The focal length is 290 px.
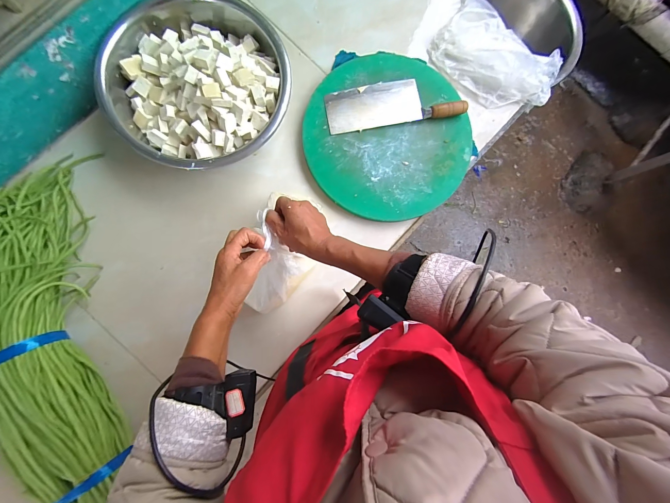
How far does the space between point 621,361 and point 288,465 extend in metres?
0.231

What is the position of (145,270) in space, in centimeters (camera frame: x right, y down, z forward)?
(-43.7, 4.3, 66.2)

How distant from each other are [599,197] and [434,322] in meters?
1.730

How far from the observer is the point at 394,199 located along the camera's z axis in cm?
69.2

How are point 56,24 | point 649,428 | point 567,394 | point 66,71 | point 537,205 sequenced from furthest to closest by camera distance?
point 537,205, point 66,71, point 56,24, point 567,394, point 649,428

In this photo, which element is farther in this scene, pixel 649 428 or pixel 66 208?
pixel 66 208

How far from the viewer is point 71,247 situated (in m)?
0.637

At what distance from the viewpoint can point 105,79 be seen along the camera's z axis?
22.32 inches

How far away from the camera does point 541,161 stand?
1.523 m

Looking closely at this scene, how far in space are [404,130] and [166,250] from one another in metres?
0.638

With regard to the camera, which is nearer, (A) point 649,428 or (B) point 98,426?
(A) point 649,428

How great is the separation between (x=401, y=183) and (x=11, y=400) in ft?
2.847

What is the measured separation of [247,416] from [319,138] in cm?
59.0

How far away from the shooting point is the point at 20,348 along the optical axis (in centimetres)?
53.3

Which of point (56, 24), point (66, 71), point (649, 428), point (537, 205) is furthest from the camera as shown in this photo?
point (537, 205)

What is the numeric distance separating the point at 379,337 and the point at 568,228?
1.741 metres

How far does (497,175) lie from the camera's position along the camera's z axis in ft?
4.949

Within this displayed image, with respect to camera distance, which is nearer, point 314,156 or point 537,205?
point 314,156

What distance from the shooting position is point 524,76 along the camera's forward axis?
2.403 feet

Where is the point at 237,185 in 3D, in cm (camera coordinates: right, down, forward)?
(-23.7, -16.0, 69.7)

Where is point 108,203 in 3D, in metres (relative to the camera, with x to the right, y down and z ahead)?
(-0.517, -0.110, 0.656)

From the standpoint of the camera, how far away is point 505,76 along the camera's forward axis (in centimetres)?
72.5

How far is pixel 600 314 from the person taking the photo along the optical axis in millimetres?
1432
